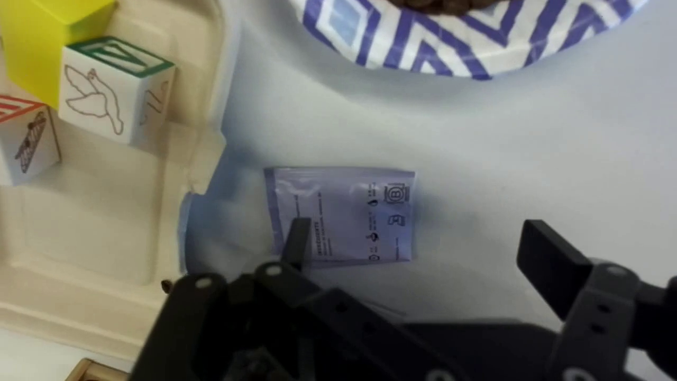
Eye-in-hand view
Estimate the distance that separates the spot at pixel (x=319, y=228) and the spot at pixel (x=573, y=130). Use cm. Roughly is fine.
13 centimeters
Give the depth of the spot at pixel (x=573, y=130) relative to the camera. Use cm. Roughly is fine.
18 centimeters
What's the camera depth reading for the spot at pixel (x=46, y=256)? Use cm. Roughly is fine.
24 centimeters
